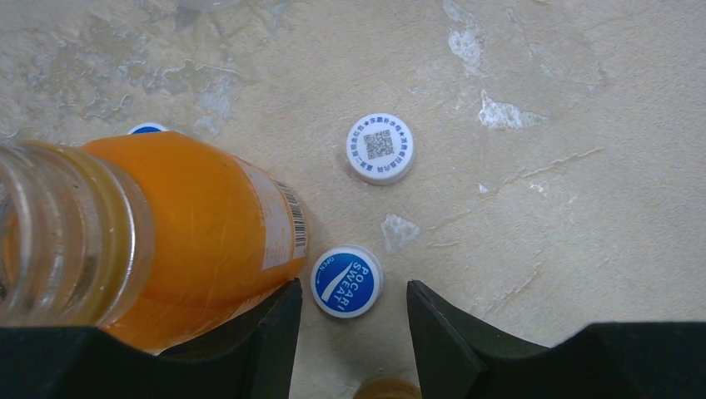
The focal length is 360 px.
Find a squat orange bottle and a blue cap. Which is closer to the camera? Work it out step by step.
Squat orange bottle: at (191, 233), depth ≈ 8.7 cm
Blue cap: at (347, 280), depth ≈ 15.0 cm
Compare the depths: 8.7 < 15.0
Closer to the camera: squat orange bottle
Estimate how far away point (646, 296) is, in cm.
14.9
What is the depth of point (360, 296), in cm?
14.9
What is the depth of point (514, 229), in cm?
15.7
